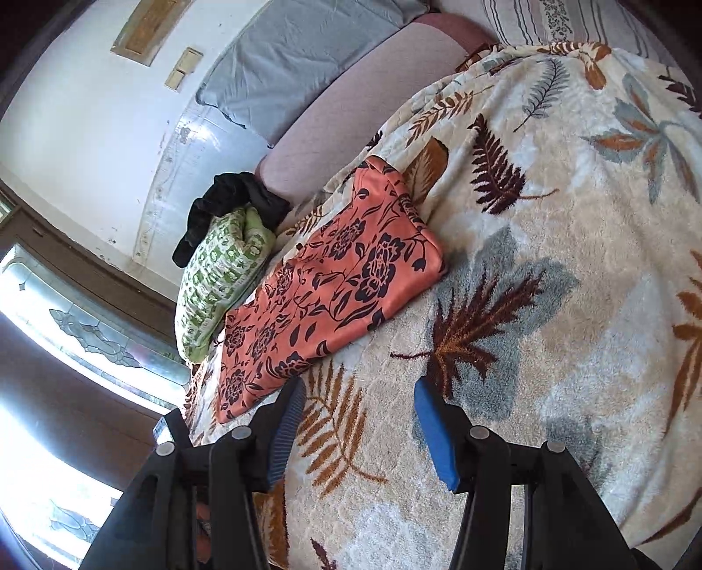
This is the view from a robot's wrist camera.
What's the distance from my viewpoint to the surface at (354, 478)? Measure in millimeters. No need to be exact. 187 mm
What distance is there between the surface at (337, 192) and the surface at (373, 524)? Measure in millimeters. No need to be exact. 587 mm
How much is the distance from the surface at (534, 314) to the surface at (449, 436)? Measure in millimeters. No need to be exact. 122 mm
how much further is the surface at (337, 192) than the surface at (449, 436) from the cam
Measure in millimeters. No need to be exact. 488 mm
